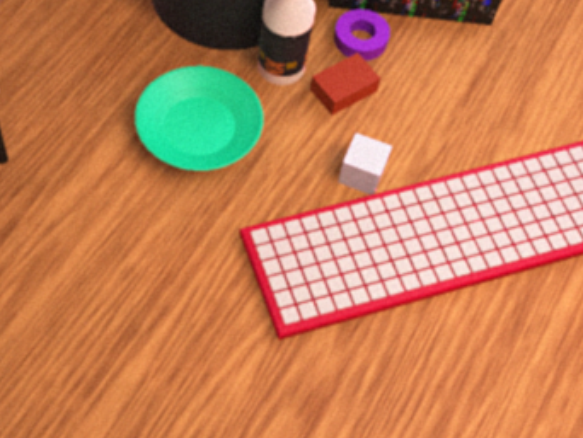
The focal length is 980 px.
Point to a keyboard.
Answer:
[440,236]

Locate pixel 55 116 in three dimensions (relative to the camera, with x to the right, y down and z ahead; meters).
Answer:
(-0.273, -0.118, 1.109)

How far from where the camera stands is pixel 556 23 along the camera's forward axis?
1253 mm

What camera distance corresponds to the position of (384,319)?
1.023 metres

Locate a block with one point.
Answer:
[345,84]

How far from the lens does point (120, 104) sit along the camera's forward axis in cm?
112.6

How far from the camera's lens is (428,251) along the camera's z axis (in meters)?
1.053

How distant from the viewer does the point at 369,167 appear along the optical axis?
1.065 metres

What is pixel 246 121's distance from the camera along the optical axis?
1117 millimetres

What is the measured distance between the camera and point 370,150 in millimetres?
1077

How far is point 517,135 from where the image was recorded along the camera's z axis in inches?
45.62

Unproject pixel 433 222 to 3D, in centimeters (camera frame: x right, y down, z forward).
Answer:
(15.3, 0.3, 106.8)

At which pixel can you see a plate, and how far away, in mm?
(198,118), 1122 mm
